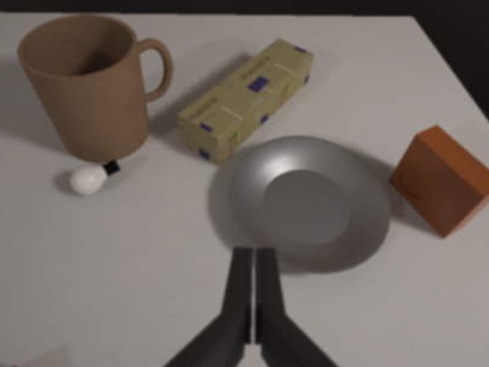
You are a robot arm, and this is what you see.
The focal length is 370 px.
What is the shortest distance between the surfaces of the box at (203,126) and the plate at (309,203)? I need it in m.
~0.021 m.
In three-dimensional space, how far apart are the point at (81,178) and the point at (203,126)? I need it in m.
~0.120 m.
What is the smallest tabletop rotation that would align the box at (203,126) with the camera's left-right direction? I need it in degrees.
~53 degrees.
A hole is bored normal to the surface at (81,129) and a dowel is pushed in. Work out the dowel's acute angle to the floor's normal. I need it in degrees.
~88 degrees.
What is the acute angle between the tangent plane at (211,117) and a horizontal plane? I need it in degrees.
~0 degrees.
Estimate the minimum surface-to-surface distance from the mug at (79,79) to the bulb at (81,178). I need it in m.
~0.010 m.
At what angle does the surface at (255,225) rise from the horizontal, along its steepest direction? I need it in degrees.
~27 degrees.
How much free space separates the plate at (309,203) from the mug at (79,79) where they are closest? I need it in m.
~0.107 m.
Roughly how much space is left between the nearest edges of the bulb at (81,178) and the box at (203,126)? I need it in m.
~0.070 m.
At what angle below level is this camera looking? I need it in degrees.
~54 degrees.
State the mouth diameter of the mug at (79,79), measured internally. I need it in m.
~0.089 m.
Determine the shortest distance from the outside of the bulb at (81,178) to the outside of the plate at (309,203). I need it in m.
~0.107 m.
